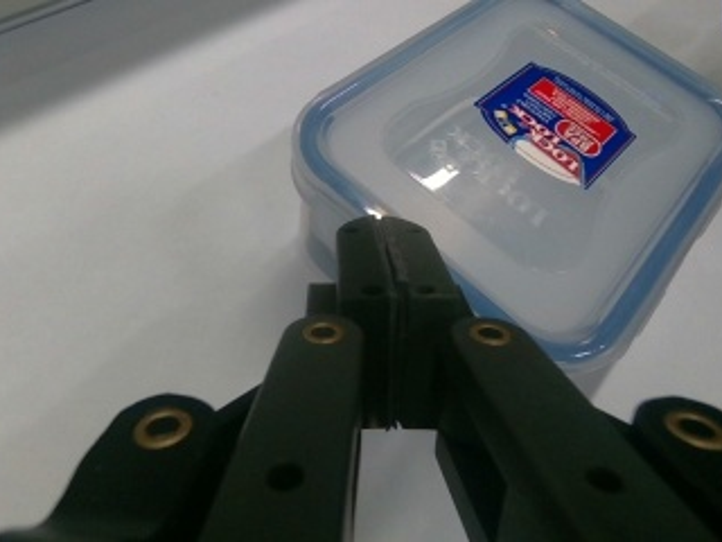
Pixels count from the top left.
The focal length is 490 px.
- So how far away from us is the container near (522,170) in this picture? Use centimeters. Tell me briefly.
- It's about 13 centimeters away.
- How far is pixel (353,355) from where the picture was taken? Use centimeters. Tell me briefly.
- Roughly 7 centimeters from the viewpoint.
- How far into the scene is pixel (172,186), counting from the camera? Use centimeters. Tell me briefly.
- Somewhere near 16 centimeters.
